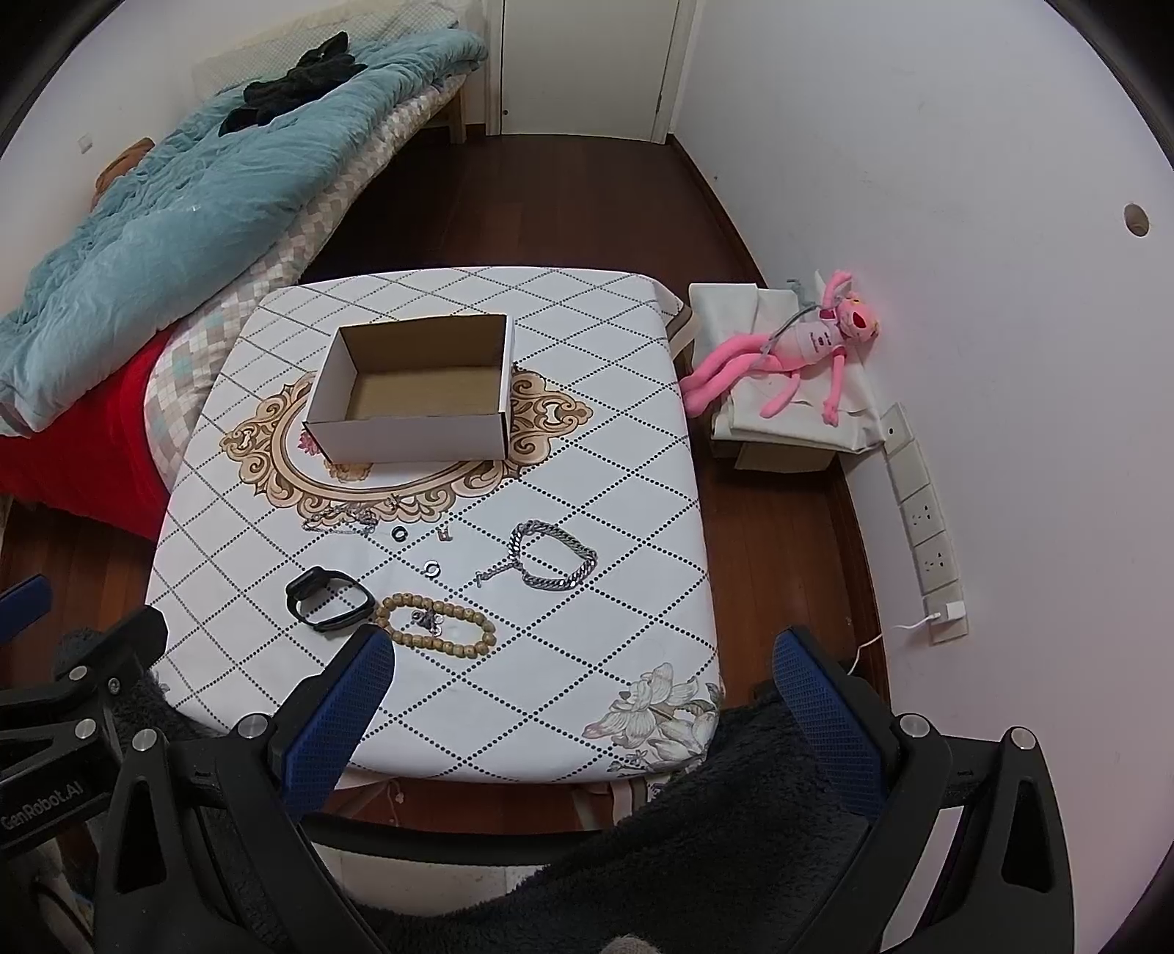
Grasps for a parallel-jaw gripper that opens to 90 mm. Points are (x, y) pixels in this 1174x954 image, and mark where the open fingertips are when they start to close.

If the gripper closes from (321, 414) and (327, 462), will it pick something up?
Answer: No

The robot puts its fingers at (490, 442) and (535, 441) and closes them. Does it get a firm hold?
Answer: No

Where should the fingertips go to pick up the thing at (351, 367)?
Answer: [[488, 376], [528, 373]]

